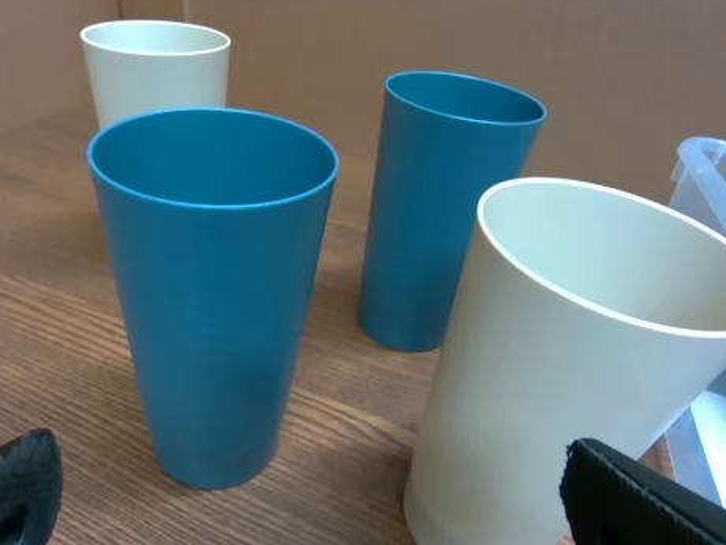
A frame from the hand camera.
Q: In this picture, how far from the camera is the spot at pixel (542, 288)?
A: 147 millimeters.
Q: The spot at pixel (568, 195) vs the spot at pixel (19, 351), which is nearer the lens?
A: The spot at pixel (568, 195).
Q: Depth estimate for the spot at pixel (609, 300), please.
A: 219 millimeters.
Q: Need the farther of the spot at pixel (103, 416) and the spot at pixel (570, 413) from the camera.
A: The spot at pixel (103, 416).
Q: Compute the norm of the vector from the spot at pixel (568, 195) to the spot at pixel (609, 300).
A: 48 millimeters.
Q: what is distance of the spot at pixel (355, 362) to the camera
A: 342 millimeters.
